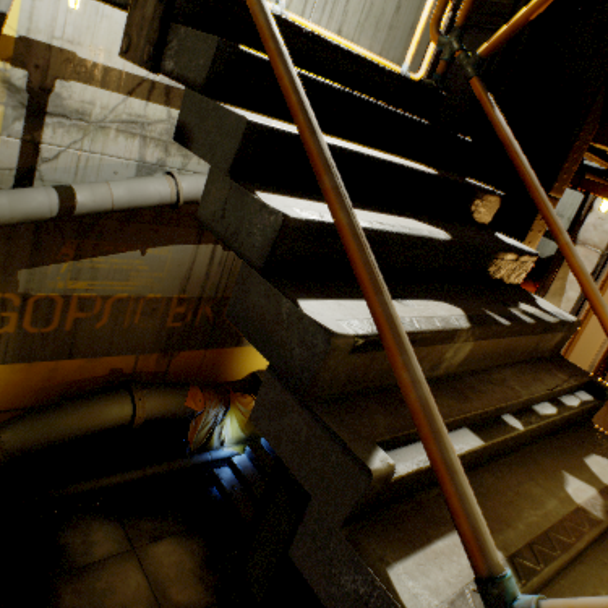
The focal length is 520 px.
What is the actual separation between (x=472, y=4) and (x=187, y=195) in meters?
6.09

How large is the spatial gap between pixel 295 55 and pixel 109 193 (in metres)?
5.83

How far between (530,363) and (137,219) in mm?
8303

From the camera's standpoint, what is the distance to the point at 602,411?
9155 millimetres

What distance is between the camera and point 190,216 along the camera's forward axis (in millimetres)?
10191

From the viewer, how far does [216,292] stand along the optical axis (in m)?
11.6

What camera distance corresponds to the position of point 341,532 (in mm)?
1564

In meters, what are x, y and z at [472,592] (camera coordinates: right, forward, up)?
(0.49, 1.52, -0.82)

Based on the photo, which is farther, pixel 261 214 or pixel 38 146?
pixel 38 146

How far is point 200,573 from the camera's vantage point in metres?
9.42

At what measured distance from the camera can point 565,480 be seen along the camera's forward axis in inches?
88.0

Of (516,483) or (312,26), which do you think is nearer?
(516,483)

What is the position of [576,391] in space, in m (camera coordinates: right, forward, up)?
(1.45, 2.74, -0.46)

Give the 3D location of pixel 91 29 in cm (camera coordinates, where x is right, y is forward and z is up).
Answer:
(-315, 760, 410)

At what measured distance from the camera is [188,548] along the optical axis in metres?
9.78

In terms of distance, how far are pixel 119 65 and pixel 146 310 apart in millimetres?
4705

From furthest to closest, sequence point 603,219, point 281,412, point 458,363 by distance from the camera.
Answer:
point 603,219 > point 458,363 > point 281,412

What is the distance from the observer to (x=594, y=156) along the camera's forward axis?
5159 millimetres

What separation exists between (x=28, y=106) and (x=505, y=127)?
23.8 ft

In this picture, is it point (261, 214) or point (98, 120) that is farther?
point (98, 120)

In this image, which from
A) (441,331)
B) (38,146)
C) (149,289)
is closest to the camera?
(441,331)

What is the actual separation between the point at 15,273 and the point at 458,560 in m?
9.00

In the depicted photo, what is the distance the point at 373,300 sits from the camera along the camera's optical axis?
1.63 m
